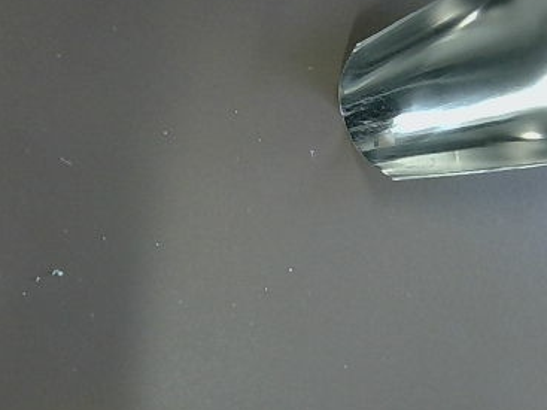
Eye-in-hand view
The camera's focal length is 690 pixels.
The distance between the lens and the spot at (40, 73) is 34.5 centimeters.
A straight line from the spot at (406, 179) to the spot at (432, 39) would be 7.3 centimeters long.
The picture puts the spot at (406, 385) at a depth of 37.6 centimeters.
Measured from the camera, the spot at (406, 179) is 35.4 centimeters away.
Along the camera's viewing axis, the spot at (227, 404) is 37.4 centimeters out.
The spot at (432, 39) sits 32.5 centimeters from the camera.
